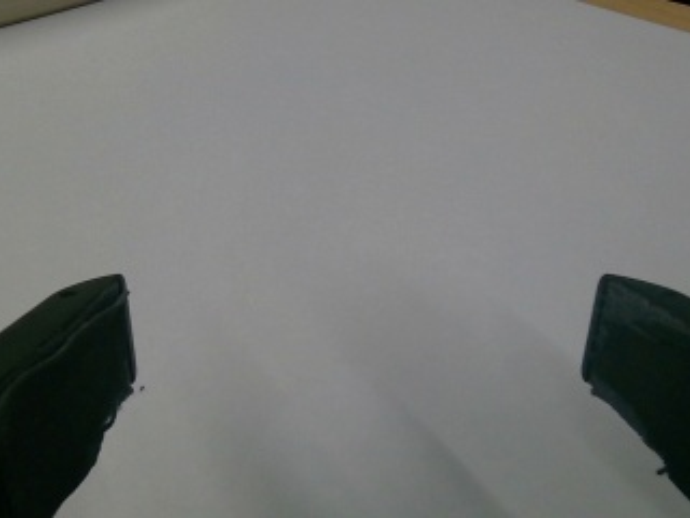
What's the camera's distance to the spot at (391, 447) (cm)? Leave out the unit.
12.4
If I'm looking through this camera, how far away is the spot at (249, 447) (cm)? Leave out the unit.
12.5
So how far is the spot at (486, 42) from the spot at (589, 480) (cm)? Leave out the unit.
26.2
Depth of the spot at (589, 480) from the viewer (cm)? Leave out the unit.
11.7
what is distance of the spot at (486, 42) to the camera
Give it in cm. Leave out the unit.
29.6
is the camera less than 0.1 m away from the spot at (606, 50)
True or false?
false
